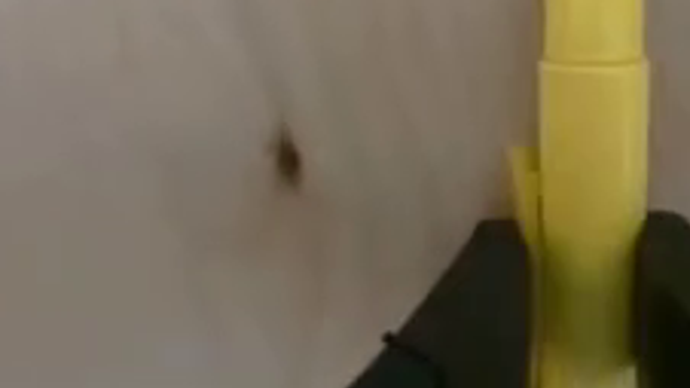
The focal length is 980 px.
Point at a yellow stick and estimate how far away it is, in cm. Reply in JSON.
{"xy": [581, 197], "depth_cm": 9.6}
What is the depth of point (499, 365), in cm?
7.0
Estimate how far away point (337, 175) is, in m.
0.097
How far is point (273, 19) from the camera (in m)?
0.093
